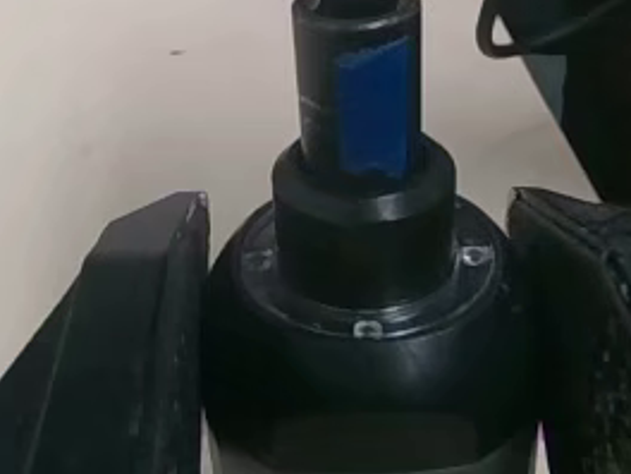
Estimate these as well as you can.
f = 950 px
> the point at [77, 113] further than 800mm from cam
no
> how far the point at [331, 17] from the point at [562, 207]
29mm
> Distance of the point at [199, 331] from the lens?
I'd say 88mm.
